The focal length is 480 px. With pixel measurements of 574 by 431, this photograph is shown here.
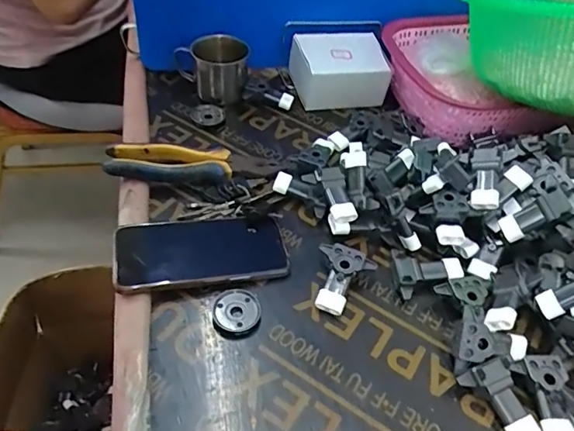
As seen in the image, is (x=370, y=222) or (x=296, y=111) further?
(x=296, y=111)

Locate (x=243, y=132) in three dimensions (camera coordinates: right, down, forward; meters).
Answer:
(-0.056, -0.105, 0.610)

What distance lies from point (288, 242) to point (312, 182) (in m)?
0.07

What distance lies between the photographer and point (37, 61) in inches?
33.27

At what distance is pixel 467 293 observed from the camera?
45.1 cm

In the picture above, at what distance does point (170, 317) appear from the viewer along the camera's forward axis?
429 mm

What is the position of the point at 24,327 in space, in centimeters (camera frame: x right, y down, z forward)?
(-39.2, 16.7, 71.8)

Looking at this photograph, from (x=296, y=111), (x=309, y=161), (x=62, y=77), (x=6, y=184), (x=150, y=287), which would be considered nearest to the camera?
(x=150, y=287)

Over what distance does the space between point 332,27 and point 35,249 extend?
3.240 feet

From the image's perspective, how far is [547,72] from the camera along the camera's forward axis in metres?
0.57

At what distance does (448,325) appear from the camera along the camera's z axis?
0.45m

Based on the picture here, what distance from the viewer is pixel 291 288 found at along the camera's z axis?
0.46 meters

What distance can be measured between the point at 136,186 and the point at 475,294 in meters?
0.36

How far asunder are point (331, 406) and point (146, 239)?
0.24 meters

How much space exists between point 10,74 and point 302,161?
701mm

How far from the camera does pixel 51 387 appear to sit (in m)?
0.80

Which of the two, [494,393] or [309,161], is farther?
[309,161]

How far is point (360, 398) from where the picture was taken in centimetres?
39.8

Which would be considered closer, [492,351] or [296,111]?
[492,351]

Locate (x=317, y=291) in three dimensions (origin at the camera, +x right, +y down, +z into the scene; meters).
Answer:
(0.029, 0.072, 0.455)

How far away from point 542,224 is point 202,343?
0.34 metres

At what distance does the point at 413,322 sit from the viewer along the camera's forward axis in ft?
1.48

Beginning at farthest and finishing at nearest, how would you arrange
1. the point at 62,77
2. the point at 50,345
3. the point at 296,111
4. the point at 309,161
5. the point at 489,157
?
1. the point at 62,77
2. the point at 50,345
3. the point at 296,111
4. the point at 309,161
5. the point at 489,157
